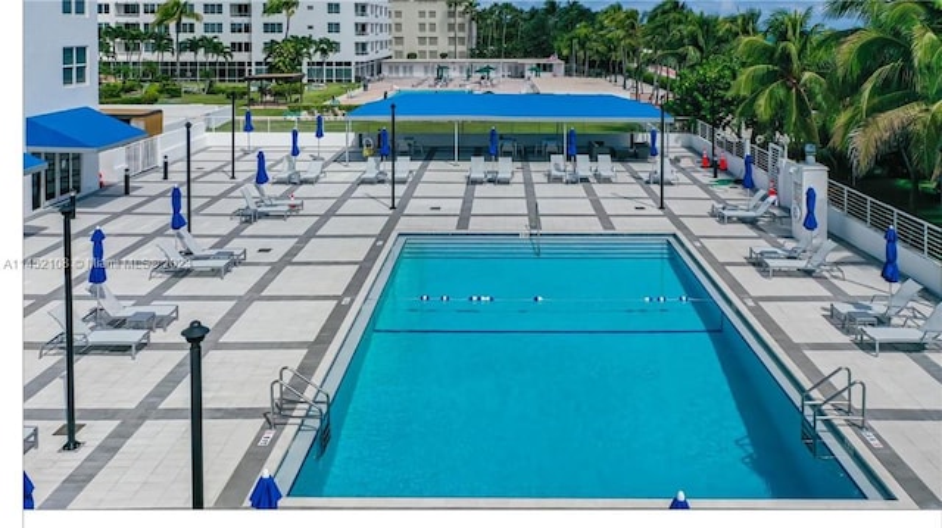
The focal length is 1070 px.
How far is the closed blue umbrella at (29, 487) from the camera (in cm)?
935.9
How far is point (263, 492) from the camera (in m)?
9.211
